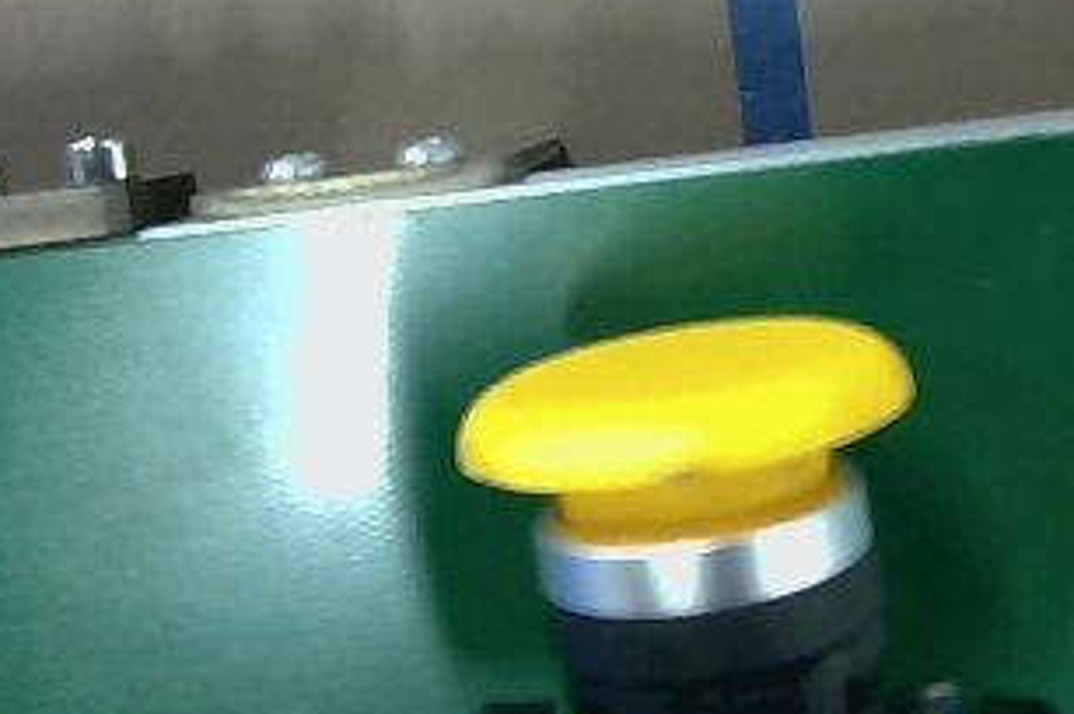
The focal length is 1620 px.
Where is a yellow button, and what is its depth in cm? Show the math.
Pixel: (690, 432)
Edge pixels: (459, 460), (907, 404)
Size in pixels = sqrt((907 - 459)^2 + (460 - 404)^2) = 451 px
Physical size ≈ 4.1 cm
Distance = focal length * physical size / size in pixels = 1620 * 4.1 / 451 = 14.7 cm
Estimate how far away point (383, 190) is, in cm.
17.5
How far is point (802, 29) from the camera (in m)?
0.235
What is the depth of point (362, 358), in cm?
17.5
